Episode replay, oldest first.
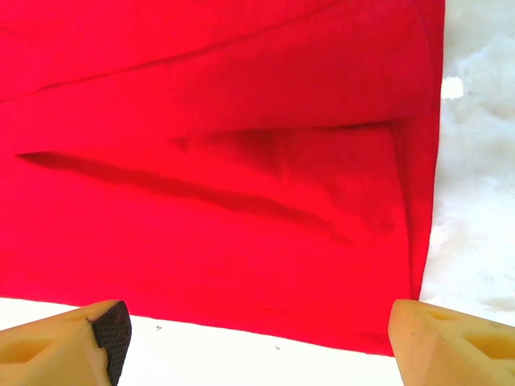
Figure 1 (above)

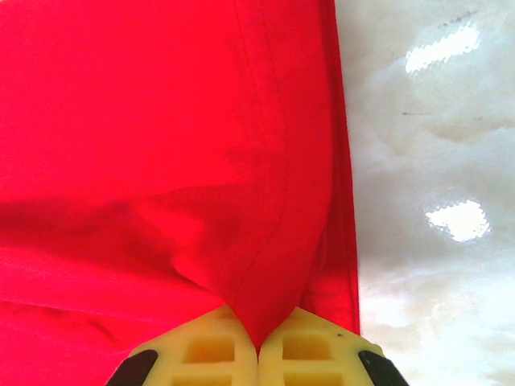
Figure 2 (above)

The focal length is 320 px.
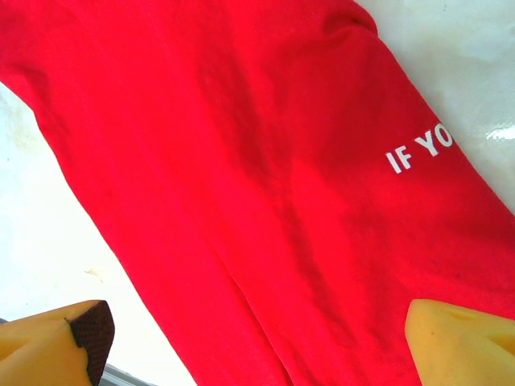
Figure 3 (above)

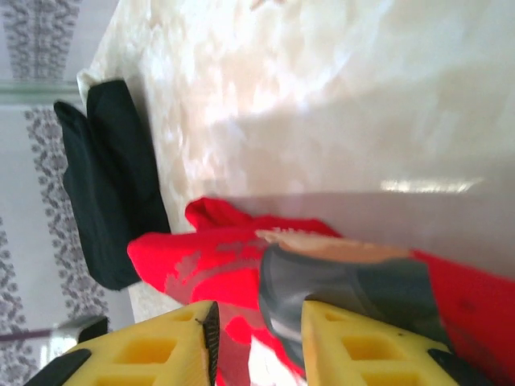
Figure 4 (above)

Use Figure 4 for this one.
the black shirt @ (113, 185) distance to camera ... 0.327 m
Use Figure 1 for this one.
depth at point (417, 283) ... 0.147 m
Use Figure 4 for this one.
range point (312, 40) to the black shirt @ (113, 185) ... 0.262 m
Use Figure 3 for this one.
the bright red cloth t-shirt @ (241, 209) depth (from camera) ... 0.164 m
